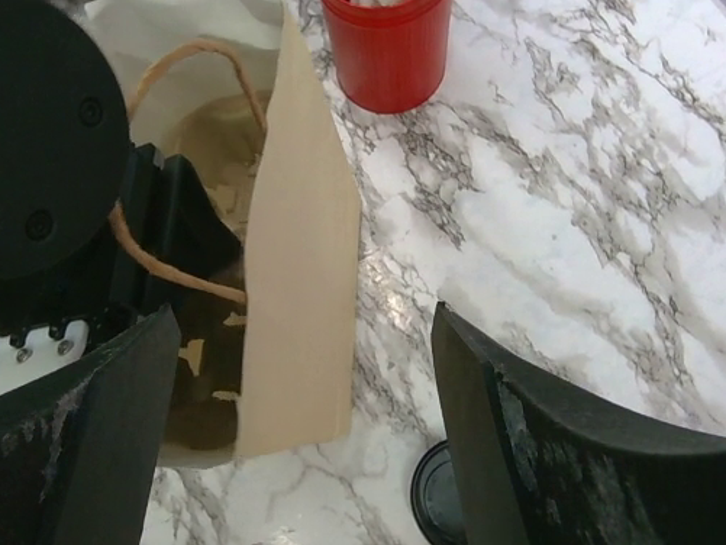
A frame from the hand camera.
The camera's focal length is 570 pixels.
est. distance the bench at (x=584, y=189) to the spot at (x=509, y=186): 6.5 centimeters.
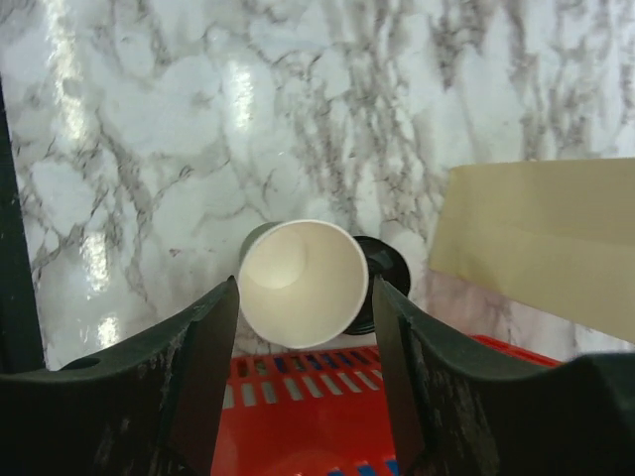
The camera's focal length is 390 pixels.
est. distance the spot at (x=294, y=322) to the lidless green cup at (x=298, y=283): 8.0 centimeters.
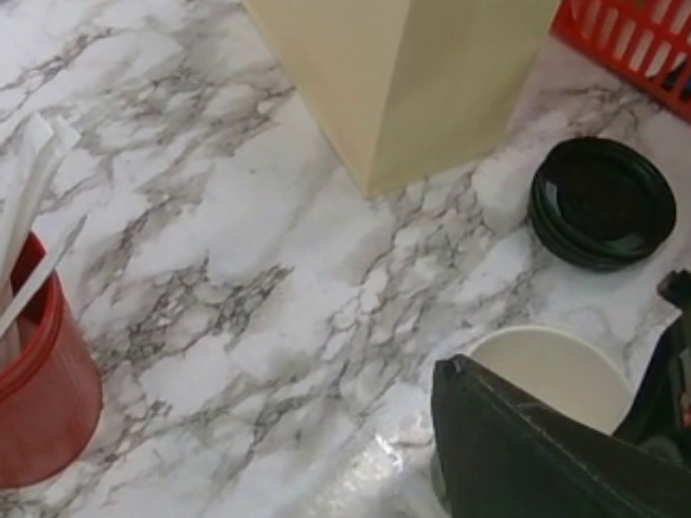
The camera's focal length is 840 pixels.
est. distance the black lid at (x=604, y=201) to the spot at (x=45, y=514): 41.5 centimeters.
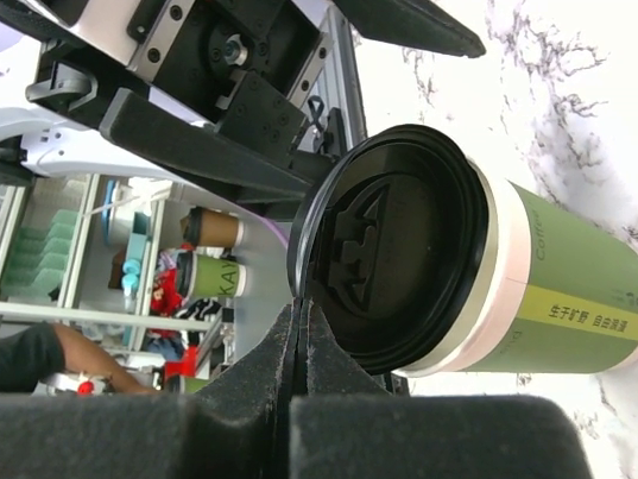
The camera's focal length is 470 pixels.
est. distance the spot at (x=424, y=347) to the cup at (x=582, y=309): 5.7 centimeters.
